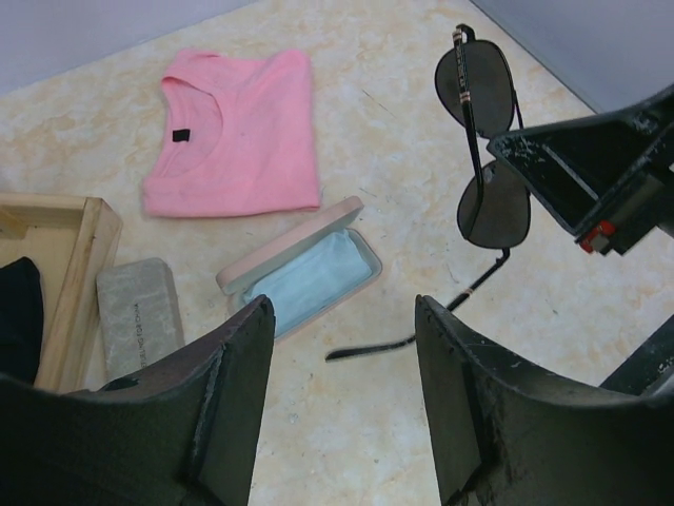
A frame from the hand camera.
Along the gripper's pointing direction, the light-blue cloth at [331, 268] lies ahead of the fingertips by 20 centimetres.
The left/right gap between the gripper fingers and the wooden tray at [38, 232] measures 34 centimetres to the left.
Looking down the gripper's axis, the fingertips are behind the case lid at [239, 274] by 14 centimetres.
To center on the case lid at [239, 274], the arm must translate left.
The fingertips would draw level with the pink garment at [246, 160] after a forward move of 32 centimetres.
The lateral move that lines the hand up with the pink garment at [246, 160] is 12 centimetres to the left.
